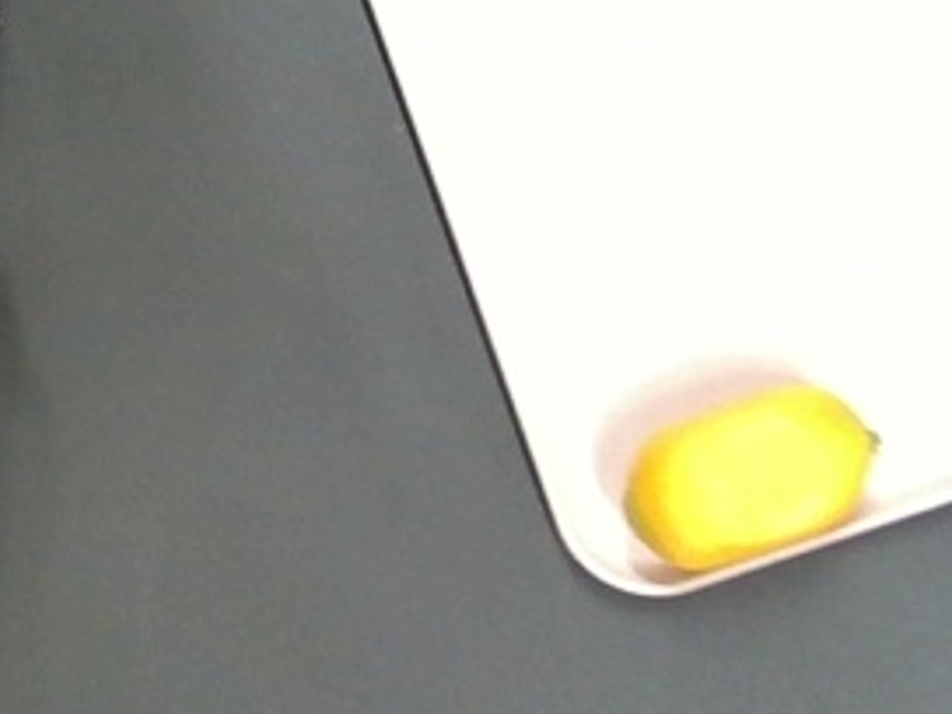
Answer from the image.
<question>With fingers that open to 20 mm, is the small yellow fruit @ (757, 474) narrow enough for the gripper to close around it?</question>
<answer>no</answer>
<question>which direction does the small yellow fruit @ (757, 474) have to move sideways to be centered in the pic?</question>
<answer>left</answer>
